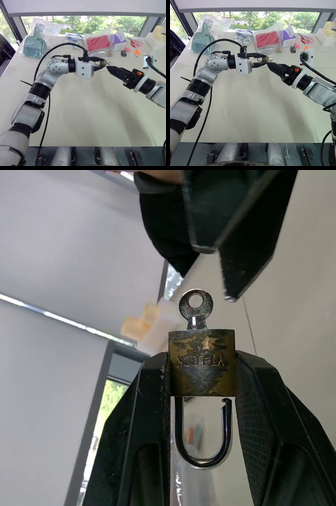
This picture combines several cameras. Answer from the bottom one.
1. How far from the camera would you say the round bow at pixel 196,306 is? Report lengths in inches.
4.3 in
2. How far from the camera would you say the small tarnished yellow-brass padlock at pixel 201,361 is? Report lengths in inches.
3.7 in
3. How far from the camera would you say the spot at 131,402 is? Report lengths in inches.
2.8 in
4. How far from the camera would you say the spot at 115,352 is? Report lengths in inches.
39.4 in
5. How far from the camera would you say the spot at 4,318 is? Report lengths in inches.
33.8 in
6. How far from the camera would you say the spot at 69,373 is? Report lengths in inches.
33.3 in
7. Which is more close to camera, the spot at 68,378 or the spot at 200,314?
The spot at 200,314
